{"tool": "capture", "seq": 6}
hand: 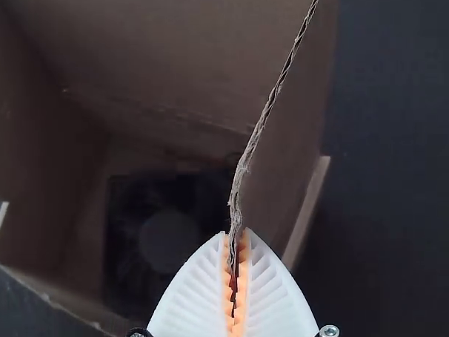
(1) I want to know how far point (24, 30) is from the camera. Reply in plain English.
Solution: Approximately 207 mm.
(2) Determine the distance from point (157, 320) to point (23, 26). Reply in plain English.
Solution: 193 mm or so.
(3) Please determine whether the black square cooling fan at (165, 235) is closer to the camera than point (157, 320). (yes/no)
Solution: No
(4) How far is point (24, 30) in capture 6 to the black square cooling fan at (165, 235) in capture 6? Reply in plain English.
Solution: About 178 mm.
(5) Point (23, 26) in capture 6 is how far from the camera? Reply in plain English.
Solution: Roughly 204 mm.
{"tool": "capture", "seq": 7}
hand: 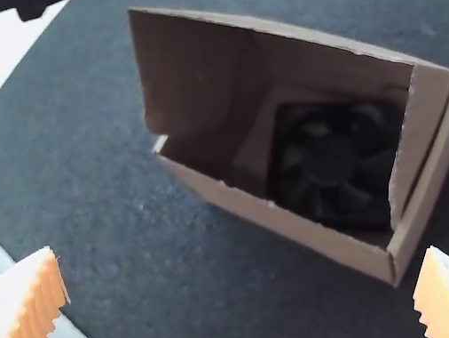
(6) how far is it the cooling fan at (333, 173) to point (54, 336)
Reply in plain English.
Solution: Roughly 284 mm in a straight line.
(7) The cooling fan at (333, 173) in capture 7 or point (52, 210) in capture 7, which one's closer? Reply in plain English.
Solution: That would be the cooling fan at (333, 173) in capture 7.
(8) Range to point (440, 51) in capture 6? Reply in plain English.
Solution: 313 mm or so.
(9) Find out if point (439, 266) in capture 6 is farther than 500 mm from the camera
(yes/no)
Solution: No
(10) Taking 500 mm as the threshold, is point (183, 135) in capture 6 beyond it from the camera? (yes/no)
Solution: No
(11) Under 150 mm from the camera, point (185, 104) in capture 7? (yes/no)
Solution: No
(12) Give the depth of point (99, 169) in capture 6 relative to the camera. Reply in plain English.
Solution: It's about 326 mm away.
